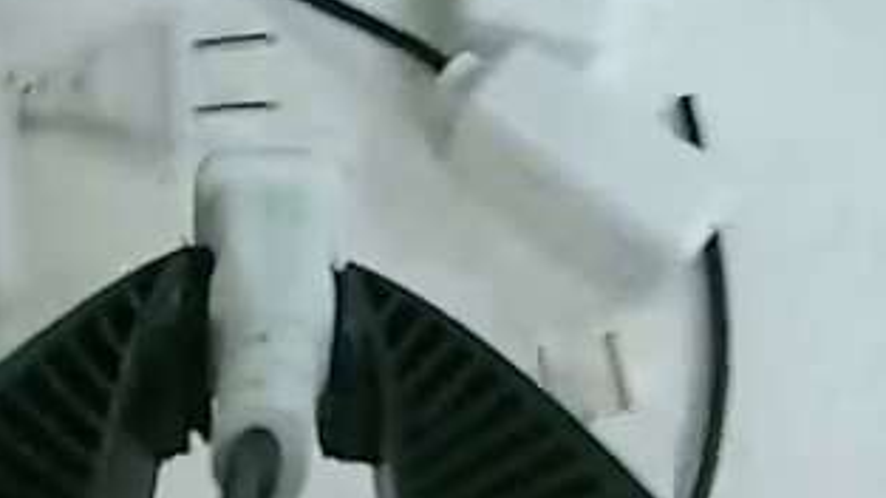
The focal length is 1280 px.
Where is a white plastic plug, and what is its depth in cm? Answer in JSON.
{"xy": [578, 165], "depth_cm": 23.4}
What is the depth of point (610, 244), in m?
0.238
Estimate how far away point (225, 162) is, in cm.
14.3
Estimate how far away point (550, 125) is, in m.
0.236
